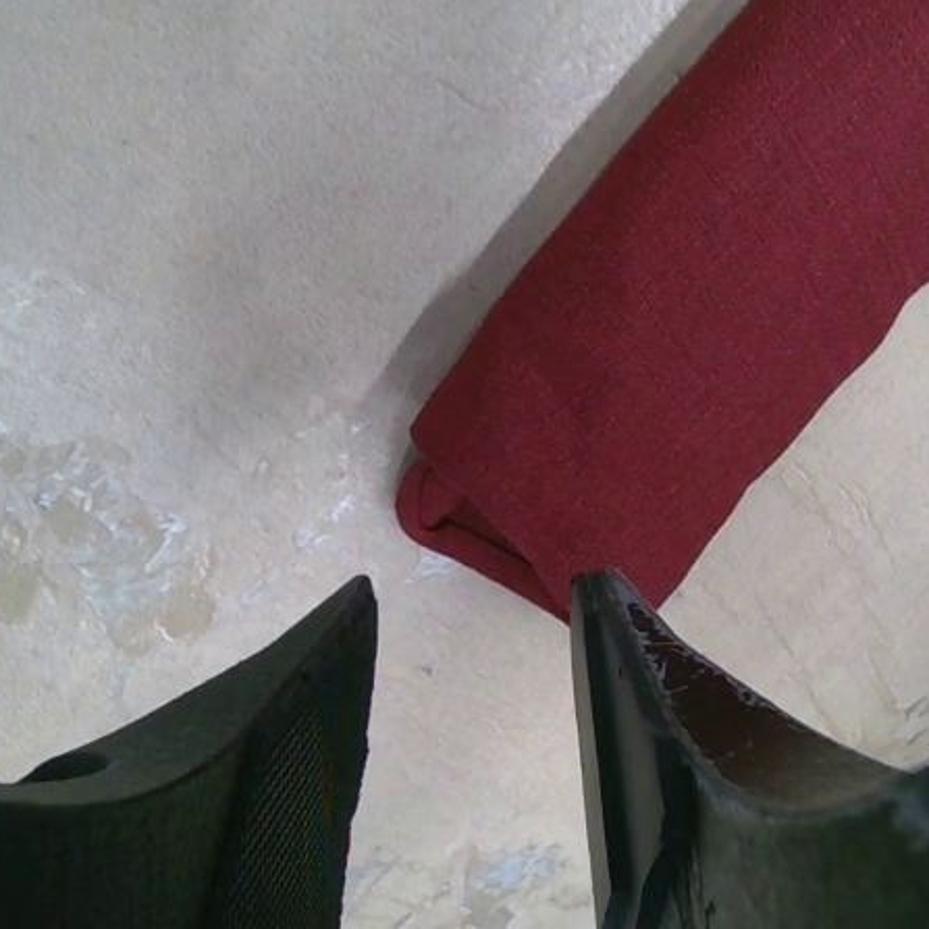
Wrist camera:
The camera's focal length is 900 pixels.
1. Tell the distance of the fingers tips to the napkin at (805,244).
From the fingertips, the distance to the napkin at (805,244) comes to 104 mm.
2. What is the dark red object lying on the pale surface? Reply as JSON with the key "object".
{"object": "folded piece of cloth"}
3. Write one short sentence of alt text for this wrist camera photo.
Two dark gripper fingers reach toward a folded dark red cloth on a worn, pale surface.
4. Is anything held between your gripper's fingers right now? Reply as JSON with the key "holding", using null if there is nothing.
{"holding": null}
